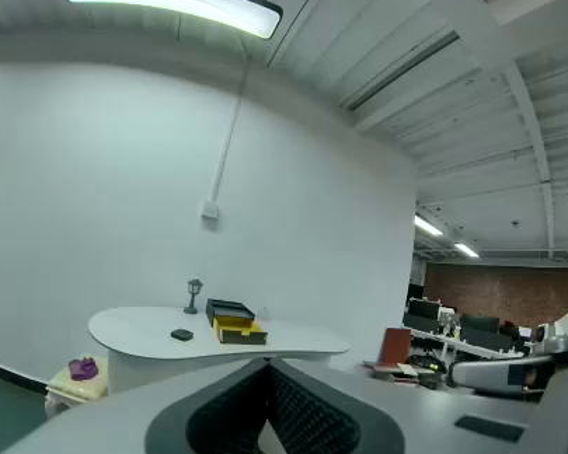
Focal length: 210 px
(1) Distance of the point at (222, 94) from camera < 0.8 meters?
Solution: No
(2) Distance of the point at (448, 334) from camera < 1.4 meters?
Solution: No
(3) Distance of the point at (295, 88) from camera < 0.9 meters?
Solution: No
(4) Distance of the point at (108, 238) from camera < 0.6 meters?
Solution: No
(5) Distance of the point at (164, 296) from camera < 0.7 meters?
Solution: No
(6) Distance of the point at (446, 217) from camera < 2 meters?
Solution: No
